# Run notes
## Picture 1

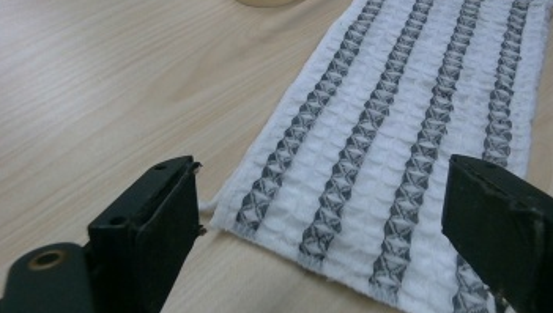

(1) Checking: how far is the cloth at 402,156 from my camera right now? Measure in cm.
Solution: 19 centimetres.
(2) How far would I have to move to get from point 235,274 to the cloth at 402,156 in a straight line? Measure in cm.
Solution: 11 centimetres.
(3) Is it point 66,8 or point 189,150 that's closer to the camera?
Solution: Point 189,150.
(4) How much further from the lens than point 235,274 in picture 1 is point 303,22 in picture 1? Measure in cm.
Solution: 10 centimetres.
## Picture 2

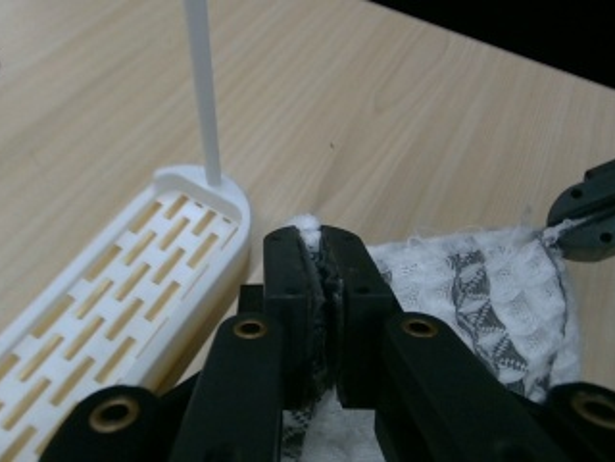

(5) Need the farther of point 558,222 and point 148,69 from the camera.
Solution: Point 148,69.
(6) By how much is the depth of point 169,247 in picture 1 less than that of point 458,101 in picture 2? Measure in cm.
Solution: 23 centimetres.
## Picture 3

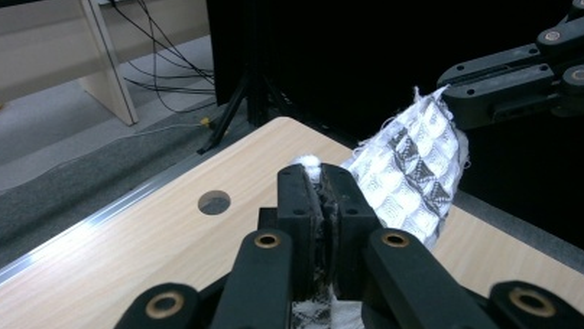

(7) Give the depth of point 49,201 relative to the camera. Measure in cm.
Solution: 126 centimetres.
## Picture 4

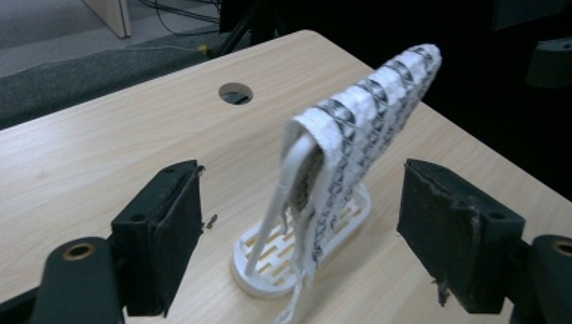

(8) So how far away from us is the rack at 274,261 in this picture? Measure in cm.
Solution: 30 centimetres.
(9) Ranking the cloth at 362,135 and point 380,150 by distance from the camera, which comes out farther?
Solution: Point 380,150.
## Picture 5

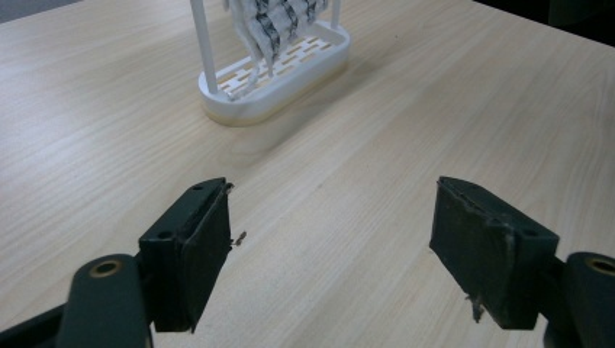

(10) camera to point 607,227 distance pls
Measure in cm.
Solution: 22 centimetres.
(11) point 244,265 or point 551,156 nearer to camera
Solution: Point 244,265.
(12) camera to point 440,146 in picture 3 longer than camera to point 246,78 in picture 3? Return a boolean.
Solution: False
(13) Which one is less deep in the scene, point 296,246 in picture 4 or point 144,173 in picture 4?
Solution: Point 296,246 in picture 4.
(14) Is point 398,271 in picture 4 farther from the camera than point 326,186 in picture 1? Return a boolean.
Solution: True
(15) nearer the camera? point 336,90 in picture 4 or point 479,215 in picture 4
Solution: Point 479,215 in picture 4.
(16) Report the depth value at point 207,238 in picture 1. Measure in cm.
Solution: 17 centimetres.
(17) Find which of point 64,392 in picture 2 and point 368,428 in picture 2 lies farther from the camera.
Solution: Point 64,392 in picture 2.
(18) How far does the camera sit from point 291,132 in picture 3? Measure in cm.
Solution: 61 centimetres.
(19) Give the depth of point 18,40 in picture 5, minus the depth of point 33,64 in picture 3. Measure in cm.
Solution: -89 centimetres.
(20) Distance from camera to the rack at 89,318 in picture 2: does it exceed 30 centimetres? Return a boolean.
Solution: False
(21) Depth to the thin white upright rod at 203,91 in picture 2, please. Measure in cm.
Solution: 16 centimetres.
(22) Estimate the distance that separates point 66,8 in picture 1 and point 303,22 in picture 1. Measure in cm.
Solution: 19 centimetres.
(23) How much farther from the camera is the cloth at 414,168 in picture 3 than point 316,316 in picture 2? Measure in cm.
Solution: 5 centimetres.
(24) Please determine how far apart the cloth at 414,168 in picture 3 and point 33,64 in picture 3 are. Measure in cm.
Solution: 157 centimetres.
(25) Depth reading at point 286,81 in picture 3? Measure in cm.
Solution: 149 centimetres.
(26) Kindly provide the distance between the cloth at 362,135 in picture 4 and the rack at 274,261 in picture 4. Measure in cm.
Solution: 17 centimetres.
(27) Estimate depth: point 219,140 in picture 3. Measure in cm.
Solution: 151 centimetres.
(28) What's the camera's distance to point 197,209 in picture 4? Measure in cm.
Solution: 9 centimetres.
